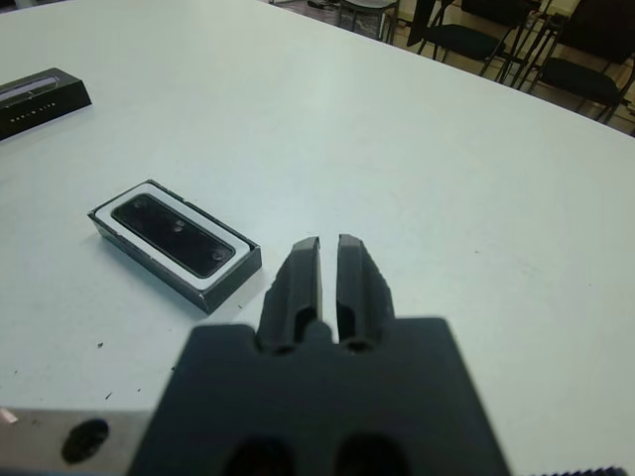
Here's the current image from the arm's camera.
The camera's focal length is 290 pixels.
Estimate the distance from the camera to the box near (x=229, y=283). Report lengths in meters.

Approximately 0.183 m.

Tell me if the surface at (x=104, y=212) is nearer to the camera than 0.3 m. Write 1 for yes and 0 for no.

1

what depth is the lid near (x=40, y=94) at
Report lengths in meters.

Approximately 0.274 m.

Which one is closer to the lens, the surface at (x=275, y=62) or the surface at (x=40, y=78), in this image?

The surface at (x=40, y=78).

